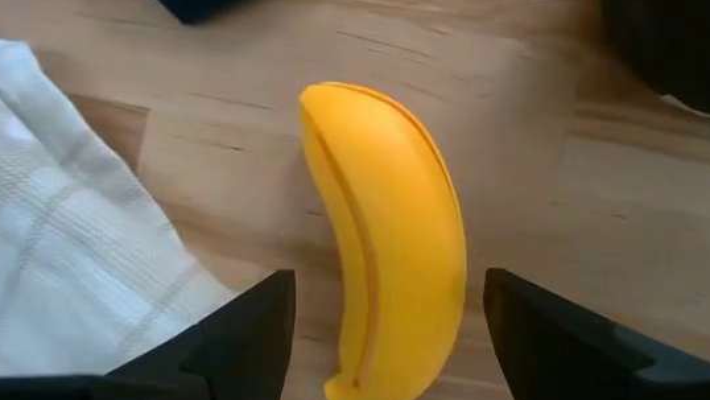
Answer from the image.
The yellow banana at column 389, row 244 is how far from the camera?
A) 0.199 meters
B) 0.107 meters
C) 0.031 meters
D) 0.058 meters
Answer: B
Point column 193, row 320 is how far from the camera?
A) 0.167 meters
B) 0.075 meters
C) 0.112 meters
D) 0.051 meters
Answer: C
Point column 552, row 246 is how far from the camera?
A) 0.135 meters
B) 0.082 meters
Answer: A
Point column 614, row 347 is how far from the camera?
A) 0.090 meters
B) 0.045 meters
C) 0.064 meters
D) 0.128 meters
Answer: C
Point column 8, row 116 is how far from the camera?
A) 0.074 meters
B) 0.130 meters
Answer: B
